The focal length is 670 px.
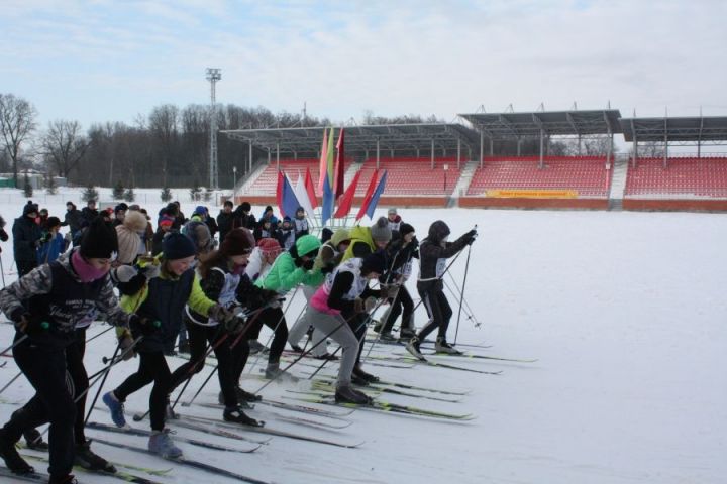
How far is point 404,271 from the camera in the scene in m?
8.47

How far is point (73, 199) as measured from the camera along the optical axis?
1761 inches

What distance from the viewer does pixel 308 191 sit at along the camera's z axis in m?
16.2

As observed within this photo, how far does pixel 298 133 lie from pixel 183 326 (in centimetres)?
3694

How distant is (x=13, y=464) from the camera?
149 inches

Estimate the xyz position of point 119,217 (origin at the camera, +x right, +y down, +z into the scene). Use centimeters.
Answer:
(-376, -38, 1037)

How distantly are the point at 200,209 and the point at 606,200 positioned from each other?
2806 centimetres

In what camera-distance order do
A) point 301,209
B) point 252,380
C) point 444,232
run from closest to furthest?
point 252,380 → point 444,232 → point 301,209

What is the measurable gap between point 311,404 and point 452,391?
1.37m

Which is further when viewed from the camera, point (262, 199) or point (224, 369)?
point (262, 199)

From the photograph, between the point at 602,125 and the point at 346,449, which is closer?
the point at 346,449

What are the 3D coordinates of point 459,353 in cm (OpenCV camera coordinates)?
(109, 126, 759)

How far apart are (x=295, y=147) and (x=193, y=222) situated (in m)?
40.8

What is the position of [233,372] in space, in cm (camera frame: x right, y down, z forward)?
(-99, 100, 513)

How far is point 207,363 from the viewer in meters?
6.64

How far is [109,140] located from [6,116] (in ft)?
38.9

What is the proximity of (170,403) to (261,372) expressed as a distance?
1.46 m

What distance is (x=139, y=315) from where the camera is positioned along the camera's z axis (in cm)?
414

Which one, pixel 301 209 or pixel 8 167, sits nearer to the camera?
pixel 301 209

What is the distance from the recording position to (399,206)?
3778 centimetres

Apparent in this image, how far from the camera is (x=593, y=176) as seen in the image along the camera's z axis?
37656mm

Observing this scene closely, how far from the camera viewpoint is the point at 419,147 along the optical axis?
150 ft

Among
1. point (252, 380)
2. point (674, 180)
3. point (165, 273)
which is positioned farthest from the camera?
point (674, 180)
